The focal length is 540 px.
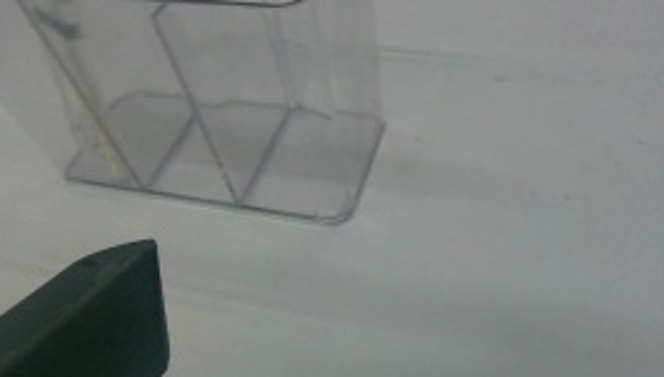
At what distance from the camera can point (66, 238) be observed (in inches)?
8.39

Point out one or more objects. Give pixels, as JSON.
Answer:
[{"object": "clear divided holder", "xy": [210, 76]}]

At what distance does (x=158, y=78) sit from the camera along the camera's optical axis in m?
0.168

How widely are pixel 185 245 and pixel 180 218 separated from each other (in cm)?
1.4

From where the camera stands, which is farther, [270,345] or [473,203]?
[473,203]

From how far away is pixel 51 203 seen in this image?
0.227m

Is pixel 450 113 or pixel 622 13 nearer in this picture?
pixel 450 113

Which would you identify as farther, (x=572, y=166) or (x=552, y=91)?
(x=552, y=91)

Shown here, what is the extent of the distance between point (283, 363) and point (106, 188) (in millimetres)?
114

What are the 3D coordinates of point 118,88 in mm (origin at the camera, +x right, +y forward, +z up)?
(-66, 178, 31)

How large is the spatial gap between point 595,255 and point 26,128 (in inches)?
8.30

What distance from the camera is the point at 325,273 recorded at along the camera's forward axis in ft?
0.603

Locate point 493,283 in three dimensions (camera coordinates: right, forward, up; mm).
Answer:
(53, 171, -31)

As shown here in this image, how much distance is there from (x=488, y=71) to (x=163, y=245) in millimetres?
157

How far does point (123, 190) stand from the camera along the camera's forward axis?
0.227m

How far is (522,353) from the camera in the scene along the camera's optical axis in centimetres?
15.4

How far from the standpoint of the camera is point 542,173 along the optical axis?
199mm

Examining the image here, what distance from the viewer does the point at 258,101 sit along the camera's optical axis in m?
0.165
